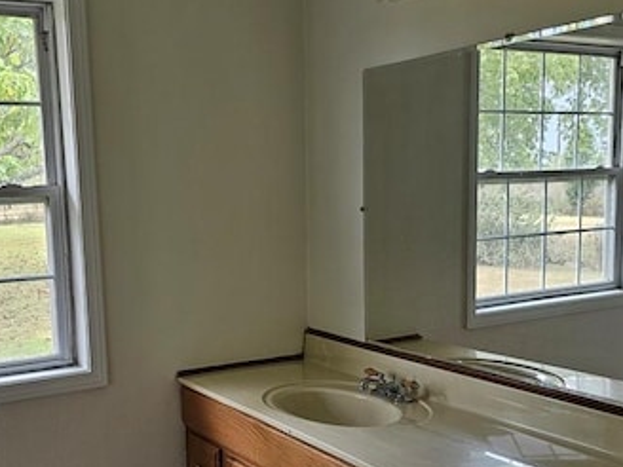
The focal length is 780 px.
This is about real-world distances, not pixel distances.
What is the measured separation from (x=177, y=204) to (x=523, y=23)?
3.94 feet

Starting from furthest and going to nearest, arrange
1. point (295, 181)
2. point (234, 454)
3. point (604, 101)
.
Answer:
point (295, 181) → point (234, 454) → point (604, 101)

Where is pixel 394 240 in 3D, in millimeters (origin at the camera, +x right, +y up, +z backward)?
(258, -24, -2522)

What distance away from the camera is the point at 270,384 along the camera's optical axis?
2.54 metres

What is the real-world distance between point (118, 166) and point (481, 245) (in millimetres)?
1152

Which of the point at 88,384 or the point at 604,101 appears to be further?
the point at 88,384

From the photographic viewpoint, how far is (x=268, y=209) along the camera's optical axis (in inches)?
110

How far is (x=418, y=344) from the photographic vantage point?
2420 mm

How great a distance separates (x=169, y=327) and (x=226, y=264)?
0.30m

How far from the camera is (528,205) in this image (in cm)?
216

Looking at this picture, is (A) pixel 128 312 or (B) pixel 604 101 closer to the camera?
(B) pixel 604 101

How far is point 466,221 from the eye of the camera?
2.31 meters

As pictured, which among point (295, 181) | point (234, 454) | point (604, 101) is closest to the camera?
point (604, 101)

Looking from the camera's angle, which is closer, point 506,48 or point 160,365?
point 506,48

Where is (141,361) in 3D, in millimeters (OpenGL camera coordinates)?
(-577, -434, -2575)

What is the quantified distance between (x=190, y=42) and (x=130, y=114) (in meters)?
0.33

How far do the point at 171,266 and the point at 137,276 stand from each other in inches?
5.0

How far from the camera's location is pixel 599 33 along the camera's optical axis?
189 cm

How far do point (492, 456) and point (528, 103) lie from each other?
91 centimetres

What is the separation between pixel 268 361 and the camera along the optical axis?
2825 millimetres

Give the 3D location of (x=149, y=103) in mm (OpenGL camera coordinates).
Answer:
(-533, 423, -2545)

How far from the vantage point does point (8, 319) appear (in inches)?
94.8

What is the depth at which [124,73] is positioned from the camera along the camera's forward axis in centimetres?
250
